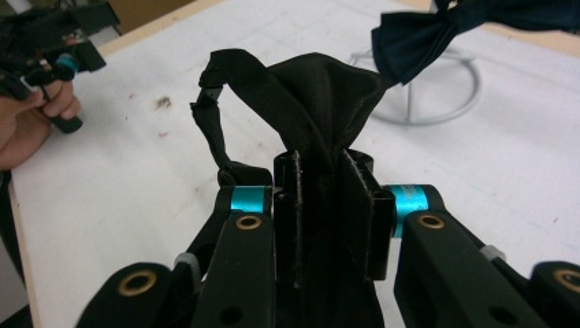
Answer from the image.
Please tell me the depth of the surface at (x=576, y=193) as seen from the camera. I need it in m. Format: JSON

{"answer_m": 0.212}

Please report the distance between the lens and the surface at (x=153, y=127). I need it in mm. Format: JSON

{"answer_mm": 320}

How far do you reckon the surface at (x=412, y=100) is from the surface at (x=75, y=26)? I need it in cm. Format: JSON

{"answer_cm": 34.2}

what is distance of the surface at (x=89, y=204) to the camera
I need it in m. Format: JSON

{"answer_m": 0.268}

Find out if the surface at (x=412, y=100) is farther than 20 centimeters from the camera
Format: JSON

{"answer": true}

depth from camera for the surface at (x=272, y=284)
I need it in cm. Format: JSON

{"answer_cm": 5.3}

